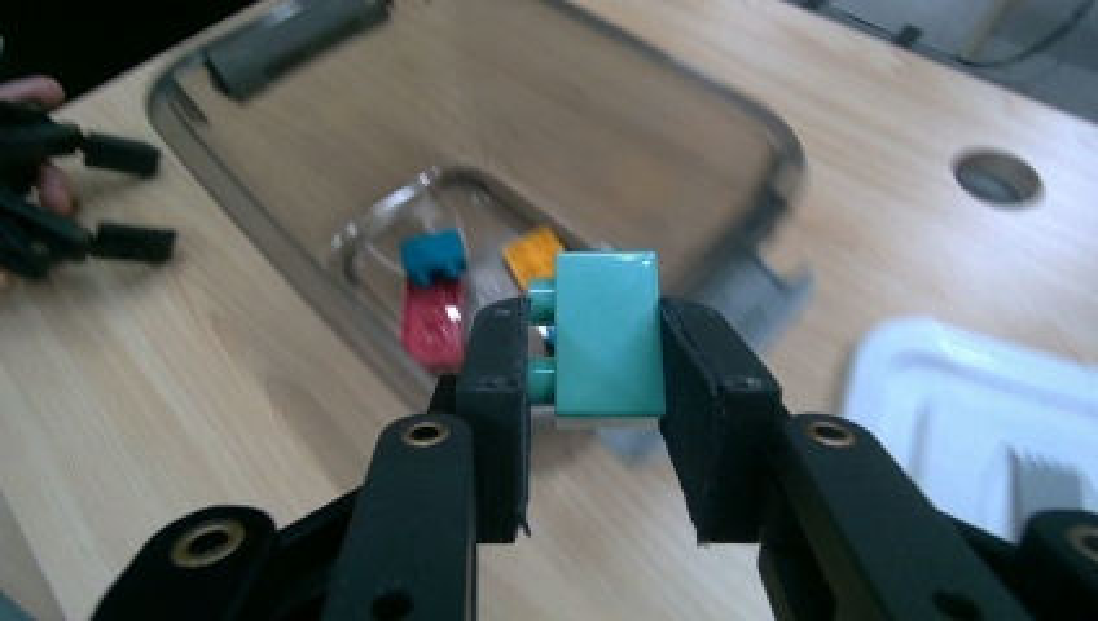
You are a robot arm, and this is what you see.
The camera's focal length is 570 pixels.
Edge to edge, the teal block at <607, 392> spans 1.7 cm.
The z-distance from the camera to the teal block at <607, 392> is 9.2 cm.
